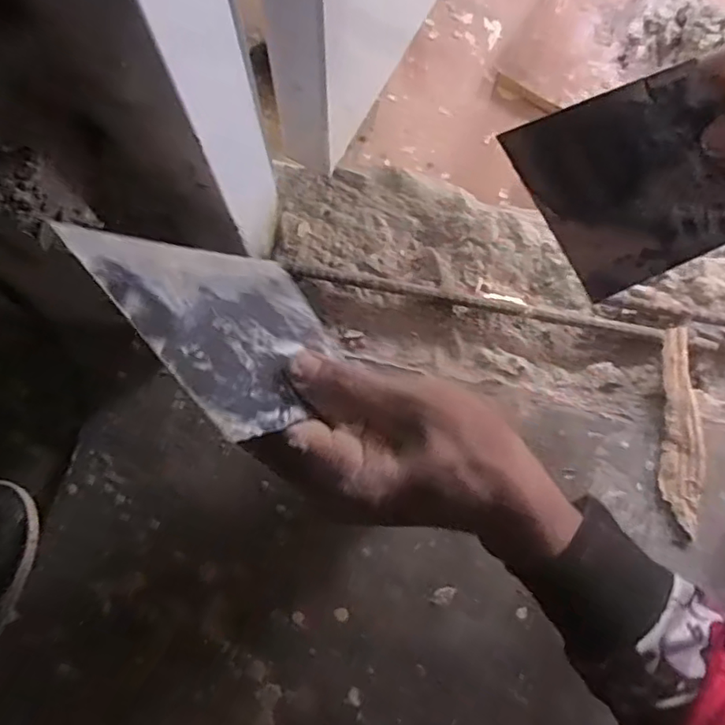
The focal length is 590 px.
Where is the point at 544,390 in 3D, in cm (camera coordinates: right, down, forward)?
(13.5, 2.1, 43.6)

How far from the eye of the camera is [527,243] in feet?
1.543

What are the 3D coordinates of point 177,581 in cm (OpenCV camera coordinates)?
(-12.8, 15.2, 41.0)

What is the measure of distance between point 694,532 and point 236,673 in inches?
13.15

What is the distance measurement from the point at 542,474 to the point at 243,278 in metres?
0.172

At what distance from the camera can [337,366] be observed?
25.6 cm

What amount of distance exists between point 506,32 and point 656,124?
0.579 metres

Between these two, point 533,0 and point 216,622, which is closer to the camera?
point 216,622

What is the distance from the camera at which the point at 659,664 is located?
24.1 cm

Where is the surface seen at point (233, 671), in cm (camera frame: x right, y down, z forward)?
(-8.7, 21.0, 40.1)

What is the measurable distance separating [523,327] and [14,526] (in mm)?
408

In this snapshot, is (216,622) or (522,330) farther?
(522,330)

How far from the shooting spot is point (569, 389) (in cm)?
43.9

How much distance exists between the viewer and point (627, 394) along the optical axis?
438 mm

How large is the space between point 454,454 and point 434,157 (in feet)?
2.062

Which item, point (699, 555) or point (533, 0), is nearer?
point (699, 555)

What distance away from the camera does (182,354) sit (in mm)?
213

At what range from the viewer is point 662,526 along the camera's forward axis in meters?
0.420

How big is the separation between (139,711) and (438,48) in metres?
0.826

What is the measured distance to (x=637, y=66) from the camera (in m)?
0.784

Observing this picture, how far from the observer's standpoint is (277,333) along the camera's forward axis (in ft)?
0.929
